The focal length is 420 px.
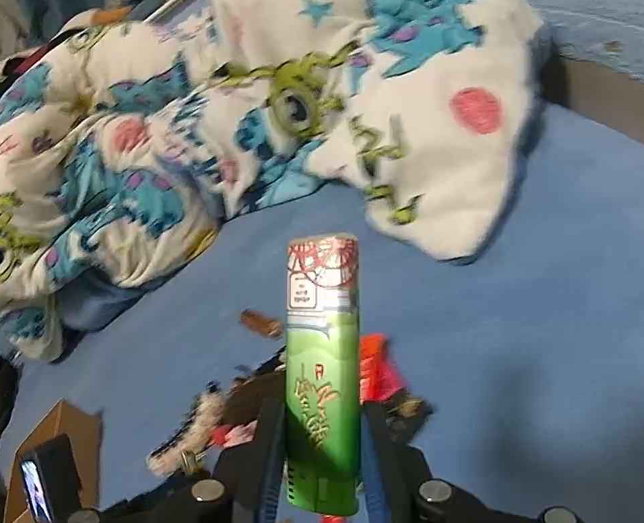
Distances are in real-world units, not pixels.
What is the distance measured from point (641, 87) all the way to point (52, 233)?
979 millimetres

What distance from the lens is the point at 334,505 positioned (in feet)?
0.33

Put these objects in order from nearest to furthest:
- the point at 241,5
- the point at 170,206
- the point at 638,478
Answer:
the point at 638,478
the point at 241,5
the point at 170,206

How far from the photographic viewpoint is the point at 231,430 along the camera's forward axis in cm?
36.1

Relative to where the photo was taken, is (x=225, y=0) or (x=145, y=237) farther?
(x=145, y=237)

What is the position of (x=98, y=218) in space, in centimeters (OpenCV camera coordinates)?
(-41.2, -8.7, 68.3)

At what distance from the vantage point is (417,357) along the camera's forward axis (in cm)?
32.1

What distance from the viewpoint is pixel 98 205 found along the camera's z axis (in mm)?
718

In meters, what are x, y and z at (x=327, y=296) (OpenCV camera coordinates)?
(0.001, 0.009, 0.111)

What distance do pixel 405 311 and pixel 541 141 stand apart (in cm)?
25.0

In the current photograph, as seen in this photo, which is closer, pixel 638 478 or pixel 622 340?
pixel 638 478

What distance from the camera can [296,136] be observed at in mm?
668

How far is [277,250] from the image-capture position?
56.9cm

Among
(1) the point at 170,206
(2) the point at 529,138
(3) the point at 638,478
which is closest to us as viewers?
(3) the point at 638,478

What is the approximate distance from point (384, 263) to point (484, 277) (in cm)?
11.5

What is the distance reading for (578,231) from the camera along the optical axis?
29.9 centimetres

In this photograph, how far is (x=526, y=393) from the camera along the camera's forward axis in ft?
0.80

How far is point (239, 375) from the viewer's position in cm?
44.2

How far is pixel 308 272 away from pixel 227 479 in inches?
2.33

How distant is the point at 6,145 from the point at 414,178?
73.1 cm

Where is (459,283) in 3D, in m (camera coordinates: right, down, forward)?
(0.119, 0.018, 0.344)

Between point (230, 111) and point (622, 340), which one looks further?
point (230, 111)
